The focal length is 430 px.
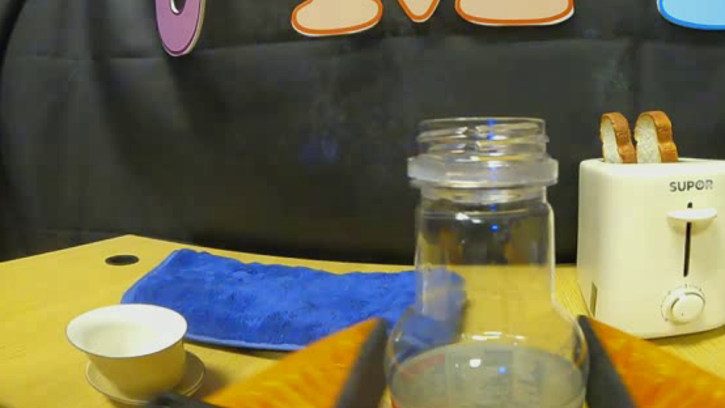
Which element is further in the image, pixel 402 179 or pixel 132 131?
pixel 132 131

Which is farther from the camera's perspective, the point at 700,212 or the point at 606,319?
the point at 606,319

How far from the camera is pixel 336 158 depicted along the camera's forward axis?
0.584m

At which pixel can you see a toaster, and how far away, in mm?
(660, 245), 262 mm

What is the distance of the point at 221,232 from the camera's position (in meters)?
0.683

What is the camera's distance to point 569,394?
9.9 cm

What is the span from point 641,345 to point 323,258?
566 millimetres

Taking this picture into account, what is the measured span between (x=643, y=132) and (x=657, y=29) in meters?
0.196

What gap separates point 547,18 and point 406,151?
275mm

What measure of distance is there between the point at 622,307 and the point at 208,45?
670 millimetres

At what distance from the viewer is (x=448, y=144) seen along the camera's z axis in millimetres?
102

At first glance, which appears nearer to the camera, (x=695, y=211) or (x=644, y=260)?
(x=695, y=211)

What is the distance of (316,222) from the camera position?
0.628m

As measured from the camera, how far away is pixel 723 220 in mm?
235

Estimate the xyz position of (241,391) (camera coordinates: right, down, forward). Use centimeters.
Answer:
(-3.8, 5.9, 10.4)

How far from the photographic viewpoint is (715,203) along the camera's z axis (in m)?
0.235

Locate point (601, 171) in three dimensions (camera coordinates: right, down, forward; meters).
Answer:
(0.205, -0.028, 0.317)

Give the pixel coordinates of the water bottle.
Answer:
(487,343)

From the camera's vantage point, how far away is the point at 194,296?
0.419 meters
